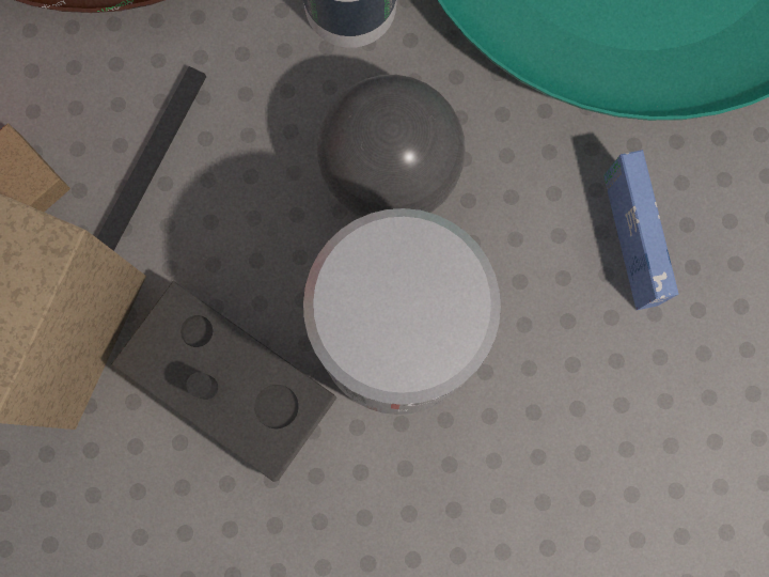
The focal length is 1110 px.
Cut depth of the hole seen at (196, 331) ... 0.006 m
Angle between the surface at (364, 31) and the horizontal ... 90°
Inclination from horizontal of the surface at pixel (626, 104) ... 37°
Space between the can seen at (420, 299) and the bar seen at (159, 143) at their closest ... 0.102 m
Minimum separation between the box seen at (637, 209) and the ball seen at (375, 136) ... 0.069 m
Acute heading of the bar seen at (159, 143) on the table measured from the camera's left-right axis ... 64°
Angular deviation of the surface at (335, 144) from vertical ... 42°
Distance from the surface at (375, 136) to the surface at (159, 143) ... 0.121 m
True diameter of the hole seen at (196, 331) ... 0.014 m
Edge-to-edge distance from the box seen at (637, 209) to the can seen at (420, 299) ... 0.075 m
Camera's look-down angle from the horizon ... 81°
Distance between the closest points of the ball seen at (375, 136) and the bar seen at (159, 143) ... 0.071 m
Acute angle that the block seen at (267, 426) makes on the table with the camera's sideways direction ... 35°
